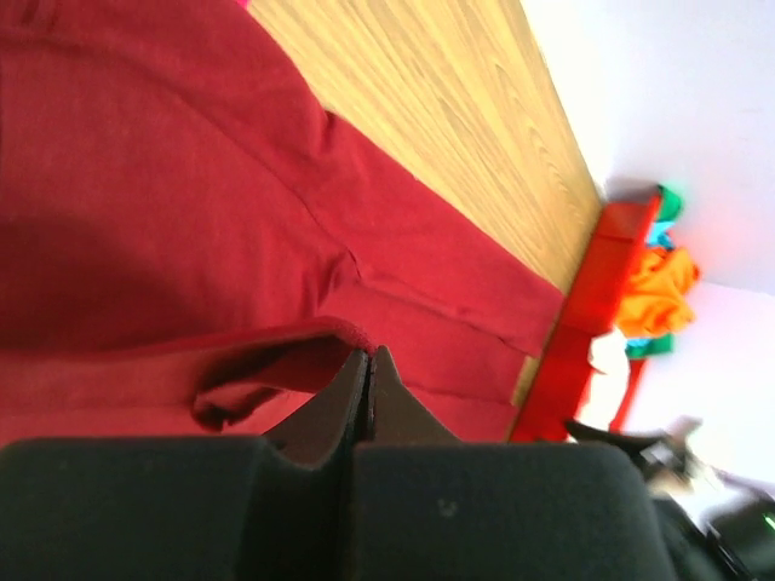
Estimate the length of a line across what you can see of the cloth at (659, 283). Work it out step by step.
Physical span ≈ 13.0 cm
Endpoints: (652, 336), (664, 249)
Span in pixels = √((664 − 652)² + (336 − 249)²) = 88 px
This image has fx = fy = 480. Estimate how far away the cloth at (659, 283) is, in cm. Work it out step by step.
Depth = focal length × physical span ÷ span in pixels = 480 × 13.0 ÷ 88 = 70.9 cm
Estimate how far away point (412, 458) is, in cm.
3.3
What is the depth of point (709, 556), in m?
0.437
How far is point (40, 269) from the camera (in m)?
0.207
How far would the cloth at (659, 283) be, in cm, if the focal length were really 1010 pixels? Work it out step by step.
Depth = focal length × physical span ÷ span in pixels = 1010 × 13.0 ÷ 88 = 149.2 cm
